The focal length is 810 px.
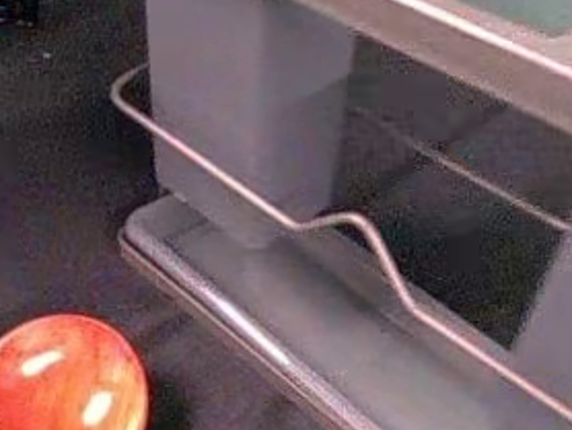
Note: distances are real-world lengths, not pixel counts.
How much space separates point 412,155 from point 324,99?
0.160m

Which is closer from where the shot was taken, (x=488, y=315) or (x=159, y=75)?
(x=159, y=75)

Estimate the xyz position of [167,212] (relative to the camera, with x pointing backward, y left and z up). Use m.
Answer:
(-0.350, 0.052, 0.001)

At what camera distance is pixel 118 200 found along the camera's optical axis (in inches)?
15.05

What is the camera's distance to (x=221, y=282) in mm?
332

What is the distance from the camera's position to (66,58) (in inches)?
18.58

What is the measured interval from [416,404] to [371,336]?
3.3cm

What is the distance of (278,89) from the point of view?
25.4 cm

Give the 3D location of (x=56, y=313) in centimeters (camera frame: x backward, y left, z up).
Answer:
(-32.6, 9.5, -4.1)

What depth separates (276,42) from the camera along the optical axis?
9.54 inches

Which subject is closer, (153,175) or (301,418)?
(301,418)

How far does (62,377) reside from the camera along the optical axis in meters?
0.279

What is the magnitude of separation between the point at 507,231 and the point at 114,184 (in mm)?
184

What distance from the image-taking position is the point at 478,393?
30.1cm

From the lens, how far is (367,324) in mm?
321

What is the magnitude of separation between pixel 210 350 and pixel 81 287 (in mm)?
65

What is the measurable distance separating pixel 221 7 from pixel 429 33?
7.9 cm

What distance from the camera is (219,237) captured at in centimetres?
35.0

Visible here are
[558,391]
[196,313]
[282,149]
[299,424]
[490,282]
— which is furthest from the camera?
[490,282]

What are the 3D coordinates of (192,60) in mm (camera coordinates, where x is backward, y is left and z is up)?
(-268, 31, 50)

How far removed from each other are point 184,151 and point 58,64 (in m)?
0.210

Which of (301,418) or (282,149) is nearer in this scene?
(282,149)

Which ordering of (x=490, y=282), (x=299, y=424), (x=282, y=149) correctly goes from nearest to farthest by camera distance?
1. (x=282, y=149)
2. (x=299, y=424)
3. (x=490, y=282)
